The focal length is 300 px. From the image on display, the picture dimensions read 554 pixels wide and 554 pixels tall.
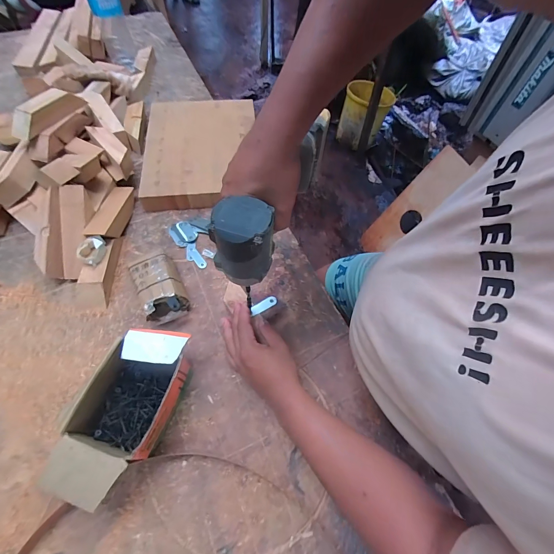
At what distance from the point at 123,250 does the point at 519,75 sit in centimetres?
118.5

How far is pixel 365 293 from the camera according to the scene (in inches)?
14.32

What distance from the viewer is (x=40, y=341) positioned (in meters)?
0.487

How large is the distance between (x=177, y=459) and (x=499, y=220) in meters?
0.449

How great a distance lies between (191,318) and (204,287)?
64mm

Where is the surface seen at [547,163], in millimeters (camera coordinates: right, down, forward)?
(147, -62, 163)

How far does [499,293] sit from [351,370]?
0.309 meters

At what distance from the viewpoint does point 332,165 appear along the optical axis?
180.8 cm

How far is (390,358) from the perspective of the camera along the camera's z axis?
286 mm

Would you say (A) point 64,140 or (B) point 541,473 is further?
(A) point 64,140

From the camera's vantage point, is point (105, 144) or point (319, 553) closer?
point (319, 553)

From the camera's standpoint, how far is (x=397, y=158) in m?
2.237

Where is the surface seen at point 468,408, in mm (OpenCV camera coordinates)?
(120, 83, 189)

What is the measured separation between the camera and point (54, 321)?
50.5cm

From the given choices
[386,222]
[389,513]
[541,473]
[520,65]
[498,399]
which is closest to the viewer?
[541,473]

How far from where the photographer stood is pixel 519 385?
6.40 inches

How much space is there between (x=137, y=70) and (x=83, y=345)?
0.788m

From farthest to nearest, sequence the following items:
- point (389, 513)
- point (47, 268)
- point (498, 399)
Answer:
point (47, 268) > point (389, 513) > point (498, 399)

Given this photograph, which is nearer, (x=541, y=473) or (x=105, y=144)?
(x=541, y=473)

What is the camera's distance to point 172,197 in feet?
1.999

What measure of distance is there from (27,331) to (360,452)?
53.8 cm

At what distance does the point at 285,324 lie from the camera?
1.660ft

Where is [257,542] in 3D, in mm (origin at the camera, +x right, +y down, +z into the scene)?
(-24, 322, 365)
